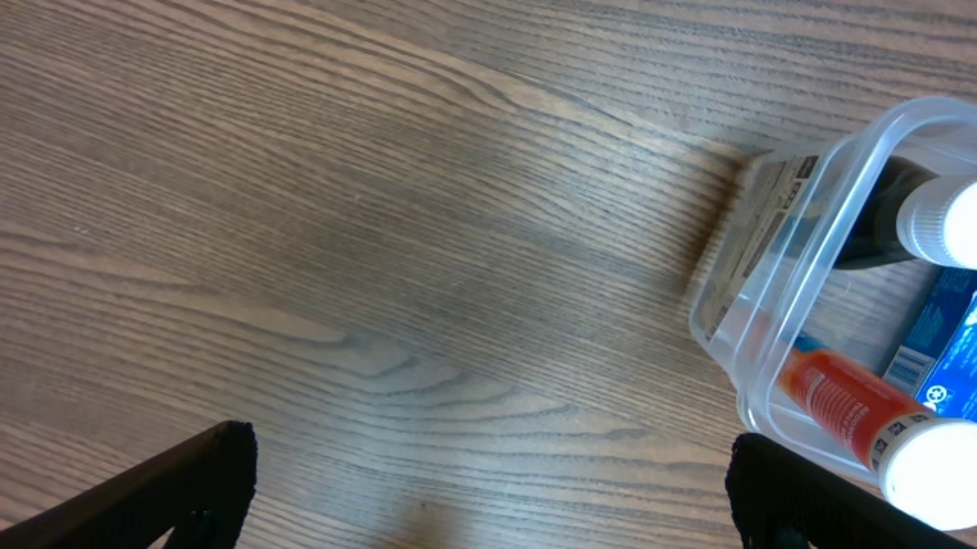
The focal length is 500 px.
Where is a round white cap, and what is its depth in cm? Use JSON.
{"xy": [938, 211], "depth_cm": 15.4}
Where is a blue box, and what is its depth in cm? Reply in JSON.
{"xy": [931, 371], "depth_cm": 24.6}
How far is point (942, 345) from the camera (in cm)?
24.5
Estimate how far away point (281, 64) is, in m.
0.256
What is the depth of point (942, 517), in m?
0.144
